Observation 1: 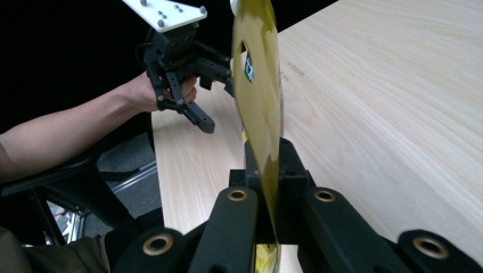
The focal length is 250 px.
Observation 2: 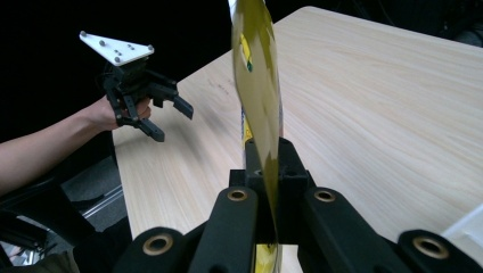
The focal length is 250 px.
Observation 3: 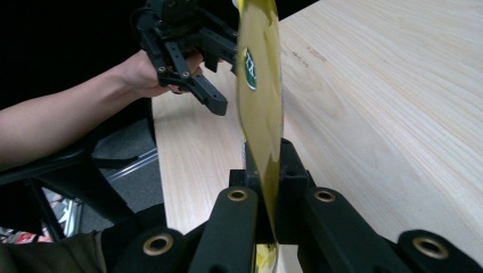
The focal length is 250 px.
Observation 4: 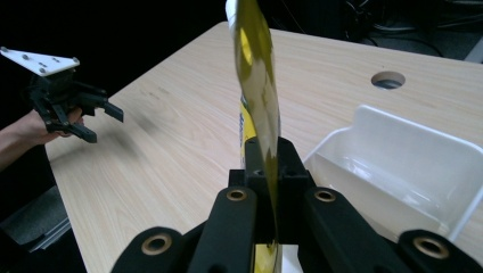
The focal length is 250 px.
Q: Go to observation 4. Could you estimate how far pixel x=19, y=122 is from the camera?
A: 0.454 metres.
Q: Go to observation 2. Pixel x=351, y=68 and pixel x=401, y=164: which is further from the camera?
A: Pixel x=351, y=68.
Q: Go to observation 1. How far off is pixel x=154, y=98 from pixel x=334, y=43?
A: 0.325 metres.
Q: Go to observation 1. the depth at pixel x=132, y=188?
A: 1.331 metres.
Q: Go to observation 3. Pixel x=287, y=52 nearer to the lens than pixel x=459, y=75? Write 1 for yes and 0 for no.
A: 0
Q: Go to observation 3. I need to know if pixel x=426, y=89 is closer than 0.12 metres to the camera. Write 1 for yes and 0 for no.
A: 0
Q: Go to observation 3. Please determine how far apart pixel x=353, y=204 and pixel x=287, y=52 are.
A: 0.274 metres.
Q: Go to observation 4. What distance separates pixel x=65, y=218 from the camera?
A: 1.280 metres.
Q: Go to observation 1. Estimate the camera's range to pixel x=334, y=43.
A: 0.444 metres.
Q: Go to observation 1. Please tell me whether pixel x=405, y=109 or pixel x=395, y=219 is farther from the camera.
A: Pixel x=405, y=109.
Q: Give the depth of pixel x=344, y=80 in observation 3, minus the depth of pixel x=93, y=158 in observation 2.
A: -0.998 metres.
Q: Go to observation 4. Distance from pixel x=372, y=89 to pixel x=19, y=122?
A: 0.626 metres.
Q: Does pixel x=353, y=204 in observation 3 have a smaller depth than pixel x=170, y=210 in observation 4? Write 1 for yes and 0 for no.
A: 1
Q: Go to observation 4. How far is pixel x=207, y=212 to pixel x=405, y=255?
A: 0.308 metres.
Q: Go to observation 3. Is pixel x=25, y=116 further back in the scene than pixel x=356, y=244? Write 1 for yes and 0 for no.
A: 1
